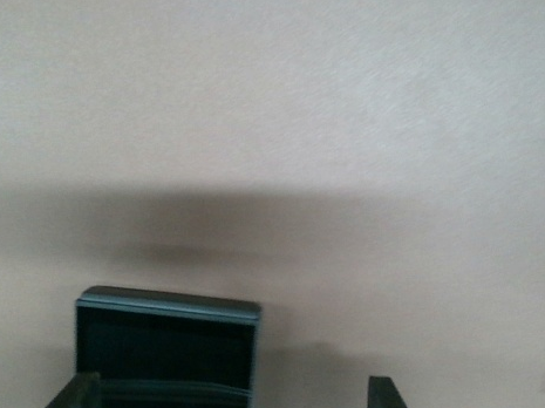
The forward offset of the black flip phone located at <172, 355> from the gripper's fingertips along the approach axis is 1 cm.
